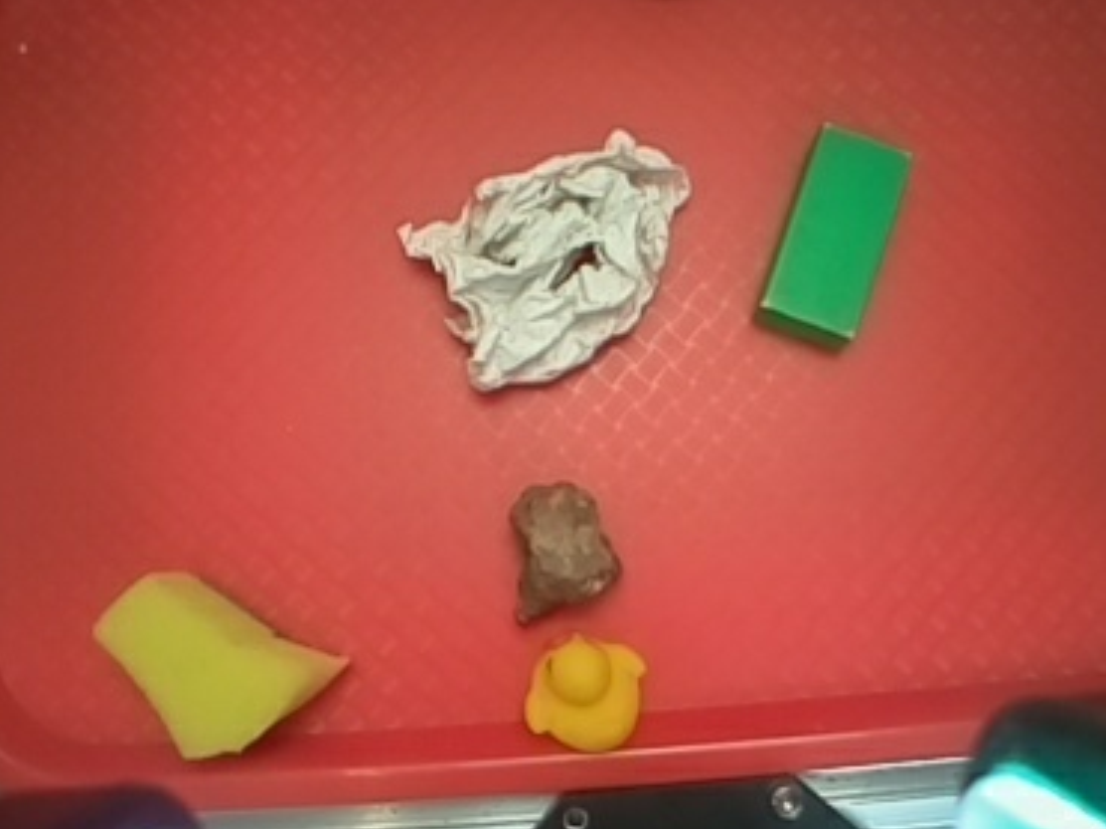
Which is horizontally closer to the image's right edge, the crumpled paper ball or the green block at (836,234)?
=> the green block
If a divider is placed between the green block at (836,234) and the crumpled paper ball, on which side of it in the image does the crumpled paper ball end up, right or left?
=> left
